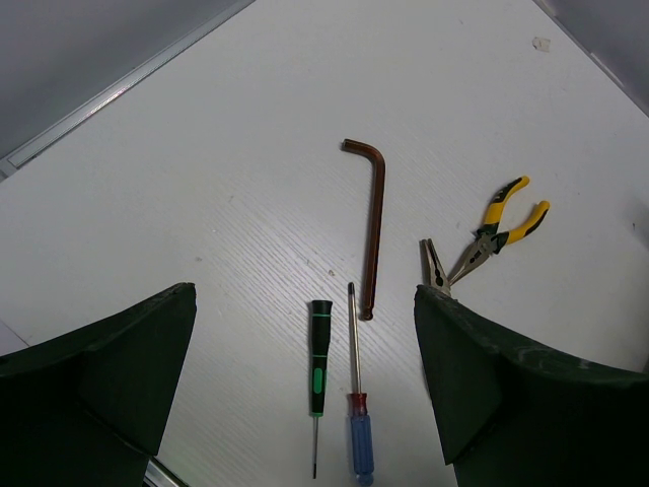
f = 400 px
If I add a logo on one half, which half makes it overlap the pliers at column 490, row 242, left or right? right
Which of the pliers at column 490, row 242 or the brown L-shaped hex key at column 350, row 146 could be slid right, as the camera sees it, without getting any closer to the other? the pliers
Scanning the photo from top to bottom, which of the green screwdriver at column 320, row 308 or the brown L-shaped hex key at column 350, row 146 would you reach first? the brown L-shaped hex key
